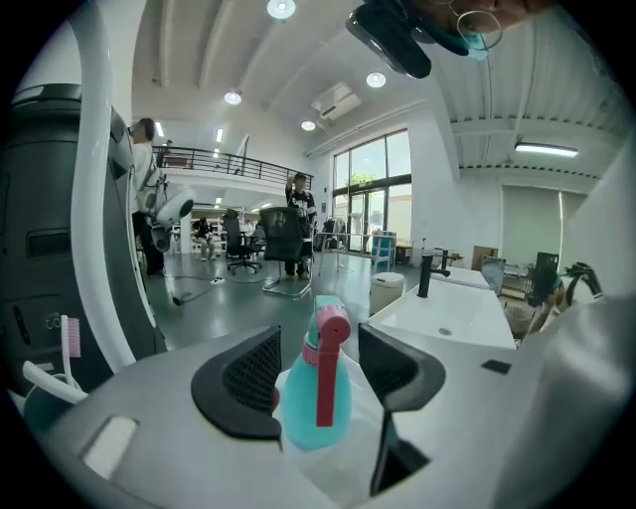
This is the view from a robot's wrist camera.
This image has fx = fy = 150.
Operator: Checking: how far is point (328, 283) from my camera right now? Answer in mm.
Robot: Around 2120 millimetres.
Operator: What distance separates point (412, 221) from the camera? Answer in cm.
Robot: 369 centimetres or so.
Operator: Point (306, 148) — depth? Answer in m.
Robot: About 5.58 metres.
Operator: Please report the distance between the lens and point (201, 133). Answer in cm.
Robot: Point (201, 133) sits about 325 centimetres away.
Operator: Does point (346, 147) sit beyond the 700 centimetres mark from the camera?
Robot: No
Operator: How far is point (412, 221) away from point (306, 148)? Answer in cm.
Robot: They're about 508 centimetres apart.
